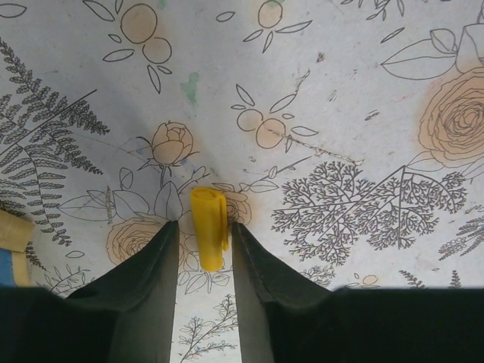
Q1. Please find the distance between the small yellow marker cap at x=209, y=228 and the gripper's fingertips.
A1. ~0.6 centimeters

